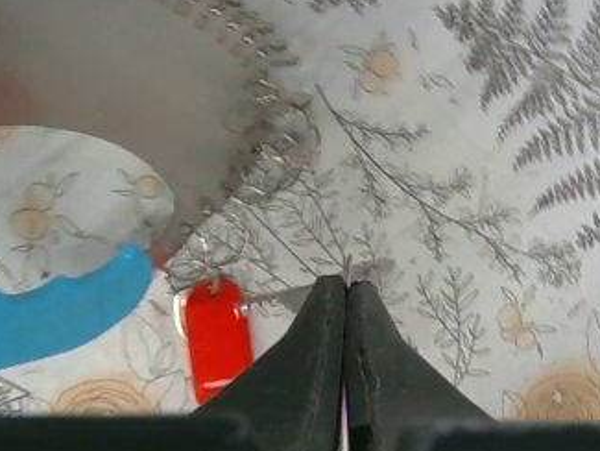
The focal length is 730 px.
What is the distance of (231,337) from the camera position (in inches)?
10.09

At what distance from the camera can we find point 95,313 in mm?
196

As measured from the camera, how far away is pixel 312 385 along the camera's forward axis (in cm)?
9.0

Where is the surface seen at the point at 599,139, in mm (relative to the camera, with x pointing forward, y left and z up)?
(264, -112, 32)

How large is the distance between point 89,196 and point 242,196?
0.172ft

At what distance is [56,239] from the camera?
0.834ft

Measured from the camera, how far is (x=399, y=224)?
26.2 centimetres

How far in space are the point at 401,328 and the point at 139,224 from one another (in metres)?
0.10

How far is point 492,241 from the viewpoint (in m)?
0.26

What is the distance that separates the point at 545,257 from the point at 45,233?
180 millimetres

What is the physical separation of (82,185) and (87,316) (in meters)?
0.07

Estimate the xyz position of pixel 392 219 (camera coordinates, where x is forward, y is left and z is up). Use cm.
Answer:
(26.1, -3.4, 0.2)

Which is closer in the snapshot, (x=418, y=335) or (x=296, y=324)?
(x=296, y=324)

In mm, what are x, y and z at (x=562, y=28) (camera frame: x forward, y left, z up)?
(259, -97, 73)

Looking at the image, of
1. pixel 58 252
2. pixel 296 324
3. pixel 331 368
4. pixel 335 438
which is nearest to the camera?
pixel 335 438

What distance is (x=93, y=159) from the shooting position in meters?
0.25

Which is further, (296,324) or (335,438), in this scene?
(296,324)

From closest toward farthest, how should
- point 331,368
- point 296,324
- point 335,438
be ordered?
point 335,438 → point 331,368 → point 296,324

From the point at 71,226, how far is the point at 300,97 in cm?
9.1

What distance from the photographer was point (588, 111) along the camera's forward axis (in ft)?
0.86

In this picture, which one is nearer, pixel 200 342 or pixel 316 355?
pixel 316 355

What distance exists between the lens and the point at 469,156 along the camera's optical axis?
0.26 m
